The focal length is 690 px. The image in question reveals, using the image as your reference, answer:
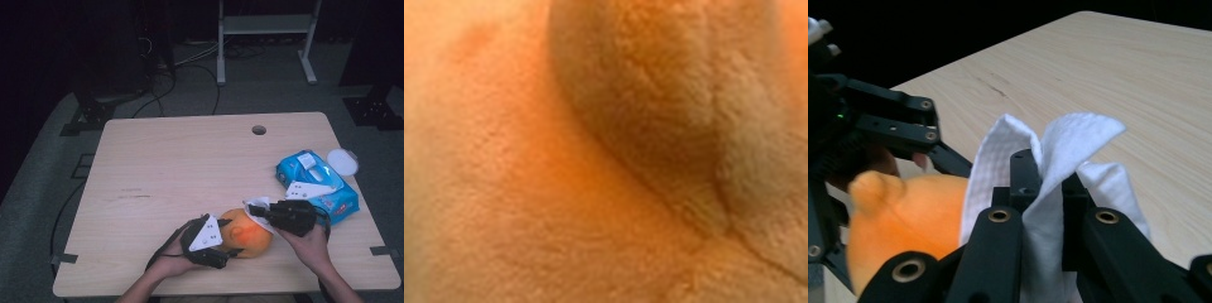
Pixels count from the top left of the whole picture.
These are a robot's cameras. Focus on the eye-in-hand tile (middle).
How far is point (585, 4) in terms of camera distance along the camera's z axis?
65 millimetres

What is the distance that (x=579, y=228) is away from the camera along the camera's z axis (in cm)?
6.6

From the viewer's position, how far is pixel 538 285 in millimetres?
66

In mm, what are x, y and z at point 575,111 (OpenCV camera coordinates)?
(-3, -4, 67)

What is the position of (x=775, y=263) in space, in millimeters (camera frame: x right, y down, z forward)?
(16, 11, 67)

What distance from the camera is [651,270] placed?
2.58 inches

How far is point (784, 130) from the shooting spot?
66 millimetres

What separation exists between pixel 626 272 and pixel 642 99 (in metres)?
0.017

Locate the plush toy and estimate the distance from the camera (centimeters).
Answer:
(575, 282), 6.6 centimeters

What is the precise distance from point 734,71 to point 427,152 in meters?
0.033

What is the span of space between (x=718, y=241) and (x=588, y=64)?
21mm

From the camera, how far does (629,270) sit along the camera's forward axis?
6.6cm

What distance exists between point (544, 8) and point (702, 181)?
25 millimetres

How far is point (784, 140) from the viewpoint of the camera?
66 mm

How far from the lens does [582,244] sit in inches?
2.60
